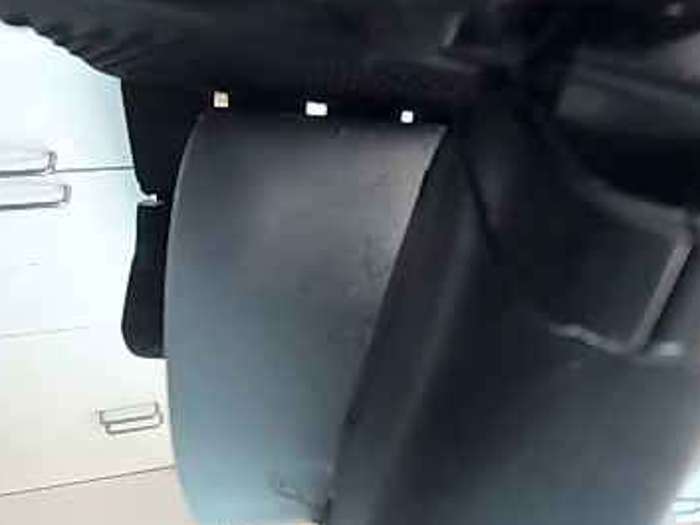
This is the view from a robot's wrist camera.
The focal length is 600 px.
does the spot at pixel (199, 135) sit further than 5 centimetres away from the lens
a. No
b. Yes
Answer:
b. Yes
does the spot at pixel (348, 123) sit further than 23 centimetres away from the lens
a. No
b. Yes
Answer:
a. No
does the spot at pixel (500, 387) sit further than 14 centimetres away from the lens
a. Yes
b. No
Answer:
b. No
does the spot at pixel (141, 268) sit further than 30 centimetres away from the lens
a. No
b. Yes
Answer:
a. No
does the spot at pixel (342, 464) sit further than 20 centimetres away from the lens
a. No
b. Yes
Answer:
a. No
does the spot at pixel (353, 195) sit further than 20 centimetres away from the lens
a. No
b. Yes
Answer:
a. No
